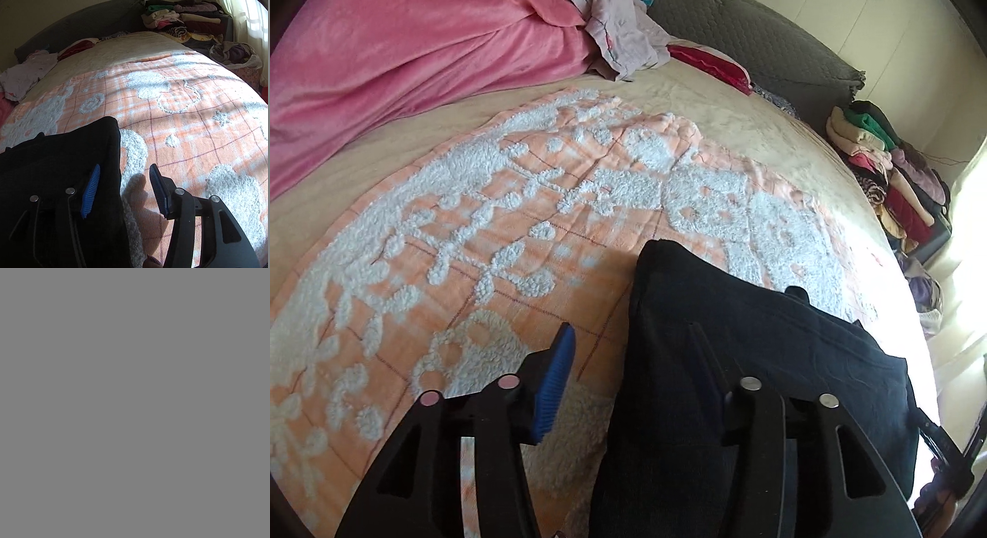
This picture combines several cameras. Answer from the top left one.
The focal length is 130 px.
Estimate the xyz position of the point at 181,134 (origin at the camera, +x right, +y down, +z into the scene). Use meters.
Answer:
(0.063, 0.001, 0.162)

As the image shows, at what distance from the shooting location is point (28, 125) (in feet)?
0.879

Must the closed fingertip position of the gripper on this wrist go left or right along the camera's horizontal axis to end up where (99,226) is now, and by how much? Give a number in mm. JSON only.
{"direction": "left", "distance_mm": 21}

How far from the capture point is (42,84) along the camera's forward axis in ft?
1.855

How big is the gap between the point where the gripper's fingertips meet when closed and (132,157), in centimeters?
2.6

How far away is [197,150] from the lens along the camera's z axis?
0.463 ft

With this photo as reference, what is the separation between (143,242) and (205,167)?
0.339 ft

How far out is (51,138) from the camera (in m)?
0.182

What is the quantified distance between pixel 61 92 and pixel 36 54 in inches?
53.40

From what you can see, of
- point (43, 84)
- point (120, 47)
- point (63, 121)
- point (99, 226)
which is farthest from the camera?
point (120, 47)

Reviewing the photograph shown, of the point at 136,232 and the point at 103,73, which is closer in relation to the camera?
the point at 136,232

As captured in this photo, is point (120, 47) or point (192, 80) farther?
point (120, 47)

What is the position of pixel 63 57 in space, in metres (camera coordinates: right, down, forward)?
(-0.741, -0.840, 1.030)

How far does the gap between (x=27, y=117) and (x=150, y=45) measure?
2.047 feet

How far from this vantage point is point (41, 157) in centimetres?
16.1

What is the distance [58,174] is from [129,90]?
209 mm

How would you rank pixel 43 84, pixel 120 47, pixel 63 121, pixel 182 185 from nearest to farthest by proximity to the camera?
pixel 182 185
pixel 63 121
pixel 43 84
pixel 120 47

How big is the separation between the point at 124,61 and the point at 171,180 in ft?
1.451

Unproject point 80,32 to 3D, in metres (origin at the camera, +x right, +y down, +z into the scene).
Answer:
(-0.686, -1.376, 1.183)

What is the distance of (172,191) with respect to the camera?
78mm

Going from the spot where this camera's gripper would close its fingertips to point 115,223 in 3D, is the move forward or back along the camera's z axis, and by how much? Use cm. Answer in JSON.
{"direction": "back", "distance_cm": 3.4}

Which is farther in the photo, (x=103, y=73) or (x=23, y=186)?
(x=103, y=73)

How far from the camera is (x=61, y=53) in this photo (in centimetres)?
109.0

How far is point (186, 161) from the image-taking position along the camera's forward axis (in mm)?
135

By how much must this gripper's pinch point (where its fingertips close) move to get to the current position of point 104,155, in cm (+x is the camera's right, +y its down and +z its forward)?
(-2.6, -1.2, 1.8)

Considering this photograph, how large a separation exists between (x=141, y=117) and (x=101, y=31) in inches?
67.76

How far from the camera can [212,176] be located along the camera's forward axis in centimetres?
11.6
